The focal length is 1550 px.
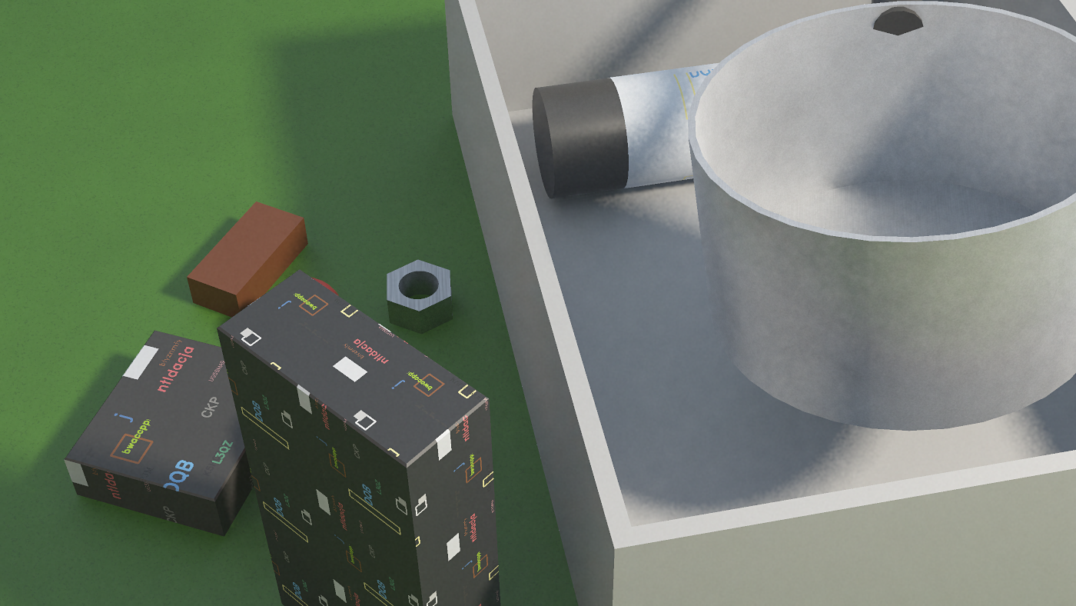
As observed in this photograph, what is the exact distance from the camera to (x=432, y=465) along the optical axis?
0.51 meters

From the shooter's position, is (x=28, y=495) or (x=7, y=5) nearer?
(x=28, y=495)

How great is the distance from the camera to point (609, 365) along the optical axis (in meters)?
0.76

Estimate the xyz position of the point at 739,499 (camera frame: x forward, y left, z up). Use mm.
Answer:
(701, -91, -89)

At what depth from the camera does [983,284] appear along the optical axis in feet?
1.82

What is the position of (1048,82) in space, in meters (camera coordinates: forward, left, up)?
(0.649, -0.214, 0.092)

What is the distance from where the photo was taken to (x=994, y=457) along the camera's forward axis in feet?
2.35

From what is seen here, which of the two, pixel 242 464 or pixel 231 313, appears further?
pixel 231 313

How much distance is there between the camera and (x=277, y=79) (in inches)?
36.53

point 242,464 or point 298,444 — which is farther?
point 242,464

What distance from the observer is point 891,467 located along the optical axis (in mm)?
713

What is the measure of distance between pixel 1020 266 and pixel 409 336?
0.33 meters

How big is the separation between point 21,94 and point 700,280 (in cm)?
42.5

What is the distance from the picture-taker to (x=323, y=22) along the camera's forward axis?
0.97 meters

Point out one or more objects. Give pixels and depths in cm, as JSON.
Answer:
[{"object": "box", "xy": [361, 457], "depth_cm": 52.0}]

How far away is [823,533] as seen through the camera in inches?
22.07

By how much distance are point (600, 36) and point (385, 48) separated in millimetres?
149

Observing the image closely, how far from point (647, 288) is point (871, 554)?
0.25 m
